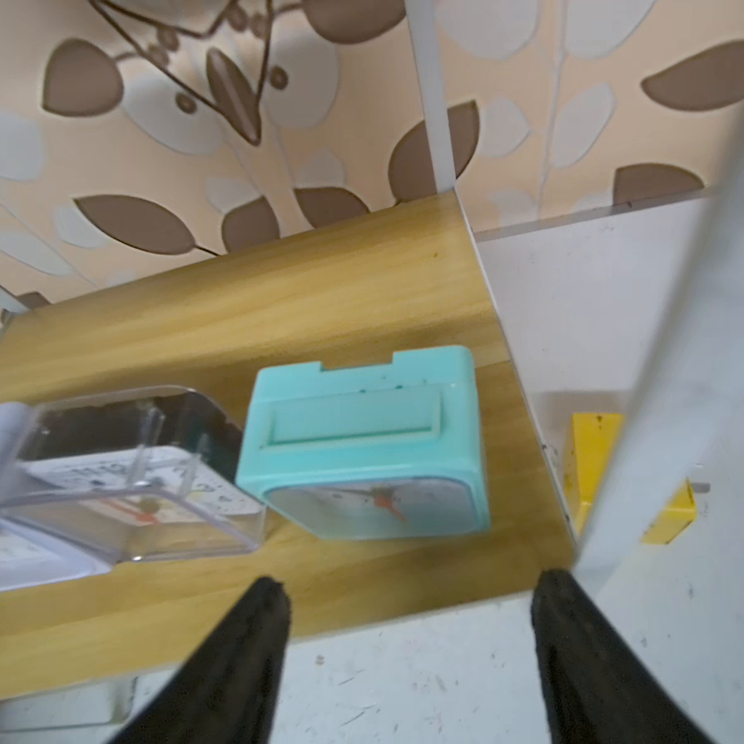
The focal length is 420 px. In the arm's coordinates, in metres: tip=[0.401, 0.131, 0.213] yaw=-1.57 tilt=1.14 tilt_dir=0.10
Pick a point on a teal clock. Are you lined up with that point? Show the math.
Teal clock: at (364, 451)
Where the gripper would land, going straight down: (476, 673)
Error right in the picture ~ -0.007 m
Error up in the picture ~ 0.028 m
Picture right, in the arm's axes = (cos(yaw), sin(yaw)) = (cos(-1.57), sin(-1.57)) = (0.001, -1.000)
Picture up, in the arm's axes = (-sin(yaw), cos(yaw)) = (1.000, 0.001)
Move = error right * picture right + error up * picture up = -0.007 * (0.001, -1.000) + 0.028 * (1.000, 0.001) = (0.028, 0.007) m
Goal = tip + move = (0.401, 0.131) + (0.028, 0.007) = (0.429, 0.138) m
Distance to move = sqrt(0.028**2 + 0.007**2) = 0.029 m
Lined up (within 0.02 m)? 0.029 >= 0.02, so no
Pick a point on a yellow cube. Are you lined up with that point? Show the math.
Yellow cube: at (594, 451)
Where the gripper would land, going straight down: (476, 673)
Error right in the picture ~ 0.084 m
Error up in the picture ~ 0.099 m
Picture right, in the arm's axes = (cos(yaw), sin(yaw)) = (cos(-1.57), sin(-1.57)) = (0.001, -1.000)
Picture up, in the arm's axes = (-sin(yaw), cos(yaw)) = (1.000, 0.001)
Move = error right * picture right + error up * picture up = 0.084 * (0.001, -1.000) + 0.099 * (1.000, 0.001) = (0.099, -0.084) m
Goal = tip + move = (0.401, 0.131) + (0.099, -0.084) = (0.500, 0.047) m
Distance to move = sqrt(0.099**2 + (-0.084)**2) = 0.130 m
Lined up (within 0.02 m)? 0.130 >= 0.02, so no
